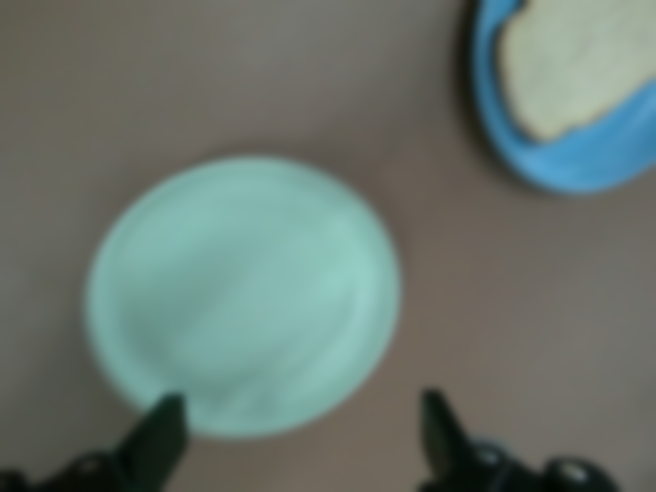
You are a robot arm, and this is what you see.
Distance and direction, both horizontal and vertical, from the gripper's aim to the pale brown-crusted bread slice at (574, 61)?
16.8 cm to the right, 17.6 cm up.

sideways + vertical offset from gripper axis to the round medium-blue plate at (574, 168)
19.6 cm to the right, 11.2 cm up.

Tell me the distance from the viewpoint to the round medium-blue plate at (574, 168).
30.1 cm.

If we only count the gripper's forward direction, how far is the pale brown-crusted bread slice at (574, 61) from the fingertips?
10.7 cm.

